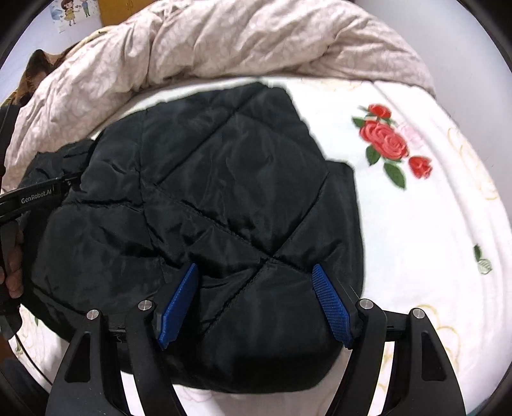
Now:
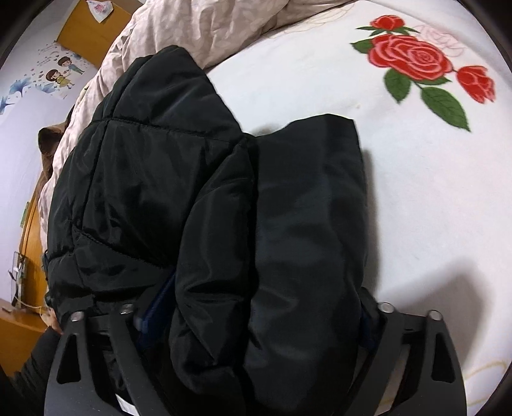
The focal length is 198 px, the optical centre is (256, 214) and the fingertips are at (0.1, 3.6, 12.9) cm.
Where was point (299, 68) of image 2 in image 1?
[313, 119]
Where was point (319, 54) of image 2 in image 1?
[328, 116]
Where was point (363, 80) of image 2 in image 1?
[353, 145]
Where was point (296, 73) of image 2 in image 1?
[311, 122]
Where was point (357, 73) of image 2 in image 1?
[351, 140]
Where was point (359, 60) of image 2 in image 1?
[354, 131]
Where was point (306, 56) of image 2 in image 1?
[319, 112]
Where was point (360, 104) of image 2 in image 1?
[349, 159]
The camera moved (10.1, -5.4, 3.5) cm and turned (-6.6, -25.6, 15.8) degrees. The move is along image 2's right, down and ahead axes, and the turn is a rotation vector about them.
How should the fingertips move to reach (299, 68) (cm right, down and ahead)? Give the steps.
Match in image 1: (313, 119)
Lens distortion: noticeable, but triangulation still works here
Corrected for the turn = (313, 119) rotated by (6.6, 25.6, -15.8) degrees = (394, 29)
Shift in x = 394 - 299 = 95 px
Pixels from centre = 394 - 256 = 138 px
Depth = (focal length · move right - pixels from centre · move ahead) / shift = (198 · 10.1 - 138 · 3.5) / 95 = (1999.8 - 483) / 95 = 1516.8 / 95 = 16.0 cm
Right of the camera ≈ 4.4 cm
Down from the camera ≈ -15.1 cm
From the fingertips = (right, down, depth) - fingertips = (4.4, -15.1, 16.0) - (0.1, 3.6, 12.9) = (4.3, -18.7, 3.1) cm
If I closed now, would that point be between the fingertips? no
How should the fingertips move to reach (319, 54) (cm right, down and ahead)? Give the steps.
Match in image 1: (328, 116)
Lens distortion: noticeable, but triangulation still works here
Corrected for the turn = (328, 116) rotated by (6.6, 25.6, -15.8) degrees = (418, 11)
Shift in x = 418 - 319 = 99 px
Pixels from centre = 418 - 256 = 162 px
Depth = (focal length · move right - pixels from centre · move ahead) / shift = (198 · 10.1 - 162 · 3.5) / 99 = (1999.8 - 567) / 99 = 1432.8 / 99 = 14.5 cm
Right of the camera ≈ 6.4 cm
Down from the camera ≈ -16.3 cm
From the fingertips = (right, down, depth) - fingertips = (6.4, -16.3, 14.5) - (0.1, 3.6, 12.9) = (6.3, -19.9, 1.6) cm
If I closed now, would that point be between the fingertips? no
